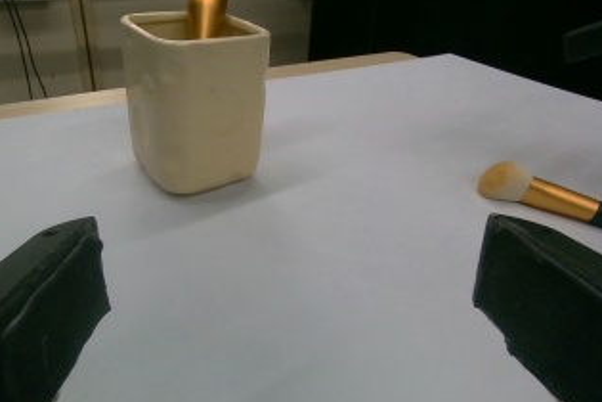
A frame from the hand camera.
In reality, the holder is 0.094 meters wide.
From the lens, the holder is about 0.254 meters away.
